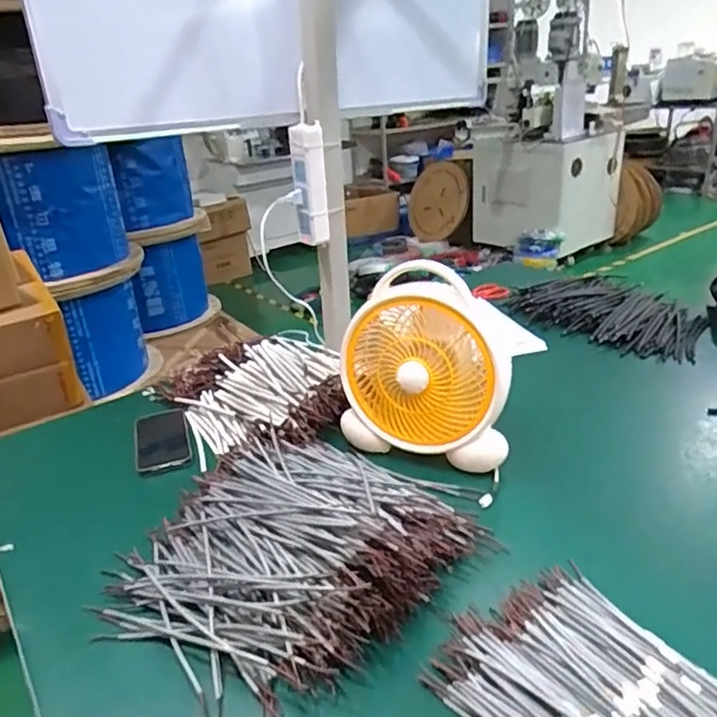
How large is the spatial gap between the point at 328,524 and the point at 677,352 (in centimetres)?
72.3

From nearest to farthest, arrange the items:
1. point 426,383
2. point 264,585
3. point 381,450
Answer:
point 264,585 → point 426,383 → point 381,450

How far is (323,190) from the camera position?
94.4 cm

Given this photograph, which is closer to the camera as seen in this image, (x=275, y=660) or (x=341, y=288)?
(x=275, y=660)

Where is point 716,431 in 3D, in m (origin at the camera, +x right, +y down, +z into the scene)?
(0.470, 0.096, 0.780)

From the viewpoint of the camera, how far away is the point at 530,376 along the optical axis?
0.951m

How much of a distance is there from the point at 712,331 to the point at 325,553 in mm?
867

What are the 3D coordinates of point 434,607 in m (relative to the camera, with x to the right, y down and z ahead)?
(0.071, 0.233, 0.556)

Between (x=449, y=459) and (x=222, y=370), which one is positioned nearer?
(x=449, y=459)

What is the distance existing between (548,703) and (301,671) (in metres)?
0.195

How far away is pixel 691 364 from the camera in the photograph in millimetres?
958

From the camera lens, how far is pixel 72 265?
220.6cm

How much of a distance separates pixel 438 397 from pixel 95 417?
0.555 m

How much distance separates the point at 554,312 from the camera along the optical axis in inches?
45.07

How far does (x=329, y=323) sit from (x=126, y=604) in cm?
63.5

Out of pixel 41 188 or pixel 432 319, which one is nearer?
pixel 432 319

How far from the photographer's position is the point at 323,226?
99.5 centimetres

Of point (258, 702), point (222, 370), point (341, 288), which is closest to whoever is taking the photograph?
point (258, 702)

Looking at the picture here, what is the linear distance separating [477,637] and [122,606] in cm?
34.4

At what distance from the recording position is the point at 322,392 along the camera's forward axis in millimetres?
852

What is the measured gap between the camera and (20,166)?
6.737ft

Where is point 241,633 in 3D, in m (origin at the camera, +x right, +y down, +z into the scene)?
(-0.103, 0.242, 0.522)

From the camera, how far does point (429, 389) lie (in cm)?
72.2
